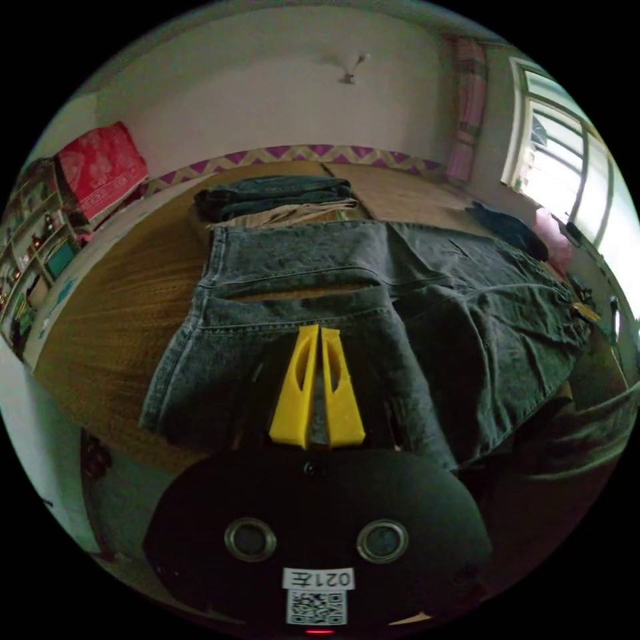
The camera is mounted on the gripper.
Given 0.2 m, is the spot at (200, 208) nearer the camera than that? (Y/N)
N

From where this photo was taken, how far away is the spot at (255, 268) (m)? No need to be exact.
I'd estimate 0.31 m.

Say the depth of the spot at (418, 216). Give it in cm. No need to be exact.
That's 59 cm.

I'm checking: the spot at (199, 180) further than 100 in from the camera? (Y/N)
N

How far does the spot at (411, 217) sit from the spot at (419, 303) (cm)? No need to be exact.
It comes to 49 cm.

